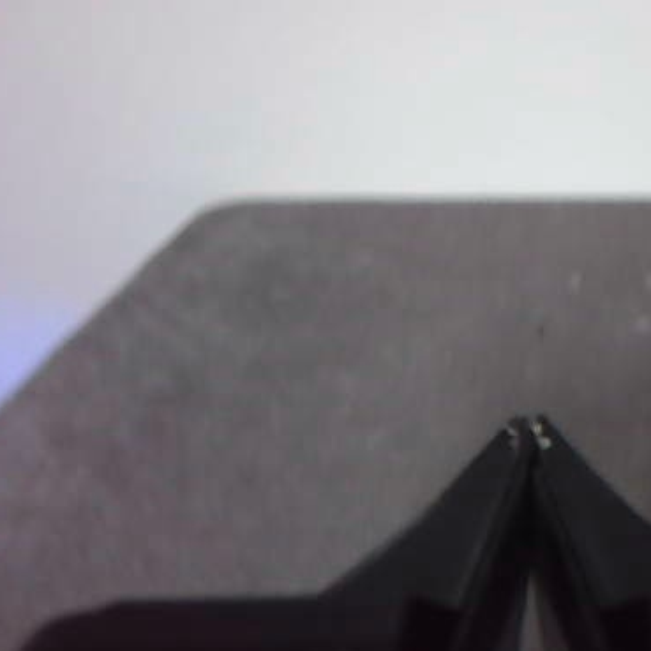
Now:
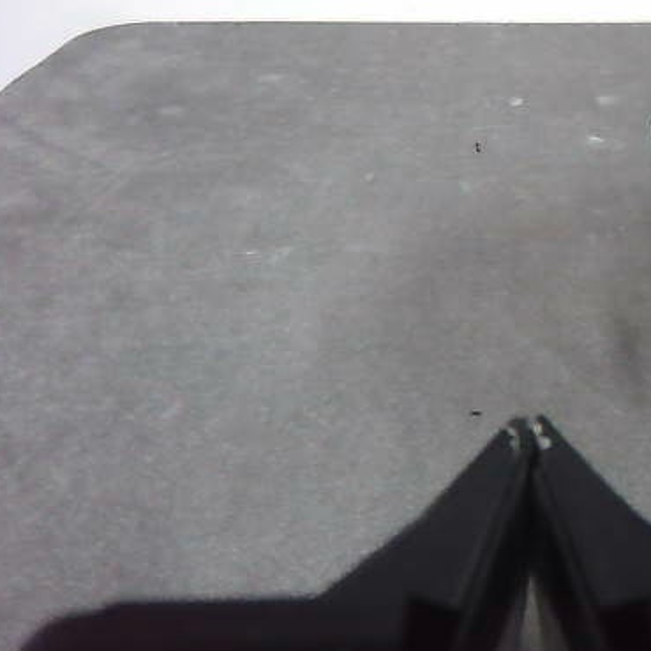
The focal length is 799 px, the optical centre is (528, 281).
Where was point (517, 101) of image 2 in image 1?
[575, 283]
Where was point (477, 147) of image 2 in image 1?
[540, 330]
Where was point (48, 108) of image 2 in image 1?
[178, 287]
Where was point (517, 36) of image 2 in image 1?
[576, 213]
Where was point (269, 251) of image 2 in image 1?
[364, 436]
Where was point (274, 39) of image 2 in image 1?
[365, 216]
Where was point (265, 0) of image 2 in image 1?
[358, 180]
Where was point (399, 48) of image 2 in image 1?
[472, 226]
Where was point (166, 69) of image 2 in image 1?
[275, 248]
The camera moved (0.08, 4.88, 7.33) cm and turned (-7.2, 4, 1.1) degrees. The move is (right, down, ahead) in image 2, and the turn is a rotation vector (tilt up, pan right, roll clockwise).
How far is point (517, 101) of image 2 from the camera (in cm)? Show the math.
Same point in image 1: (575, 283)
Lens distortion: small
Corrected for the turn = (575, 283) rotated by (7.2, -4, -1.1) degrees = (518, 182)
Disparity in y = 182 − 101 = 81 px
Pixels from centre = 182 − 281 = -99 px
Depth = (focal length × move down − pixels from centre × move ahead) / disparity = (799 × 4.88 − (-99) × 7.33) / 81 = (3899.12 − (-725.67)) / 81 = 4624.79 / 81 = 57.1 cm
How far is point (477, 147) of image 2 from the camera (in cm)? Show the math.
Same point in image 1: (540, 330)
Lens distortion: small
Corrected for the turn = (540, 330) rotated by (7.2, -4, -1.1) degrees = (484, 230)
Disparity in y = 230 − 147 = 83 px
Pixels from centre = 230 − 281 = -51 px
Depth = (focal length × move down − pixels from centre × move ahead) / disparity = (799 × 4.88 − (-51) × 7.33) / 83 = (3899.12 − (-373.83)) / 83 = 4272.95 / 83 = 51.5 cm
